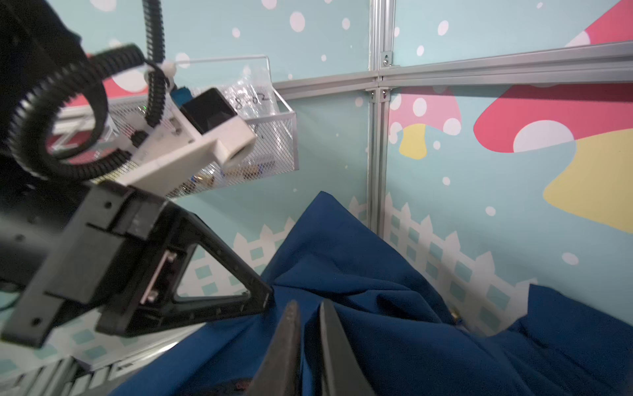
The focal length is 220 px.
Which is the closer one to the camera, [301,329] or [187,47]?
[301,329]

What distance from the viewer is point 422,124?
42.9 centimetres

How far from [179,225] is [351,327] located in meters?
0.110

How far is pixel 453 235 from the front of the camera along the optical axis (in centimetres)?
42.5

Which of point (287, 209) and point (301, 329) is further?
point (287, 209)

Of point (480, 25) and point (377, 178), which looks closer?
point (480, 25)

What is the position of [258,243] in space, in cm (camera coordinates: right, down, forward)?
(-12.4, 11.2, 52.0)

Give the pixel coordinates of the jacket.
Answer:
[393, 308]

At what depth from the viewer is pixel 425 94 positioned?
0.408 m

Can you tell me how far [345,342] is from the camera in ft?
0.232

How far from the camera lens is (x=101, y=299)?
0.105 meters

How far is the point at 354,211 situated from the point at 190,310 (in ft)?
1.650

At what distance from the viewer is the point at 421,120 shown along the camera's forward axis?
0.429m

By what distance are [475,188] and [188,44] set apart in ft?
1.679

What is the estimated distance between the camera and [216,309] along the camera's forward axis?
143 mm

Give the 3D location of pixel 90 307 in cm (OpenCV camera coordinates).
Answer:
(-10.4, 5.1, 10.4)

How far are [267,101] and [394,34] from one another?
0.302 m

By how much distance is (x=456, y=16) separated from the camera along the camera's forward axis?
0.331m
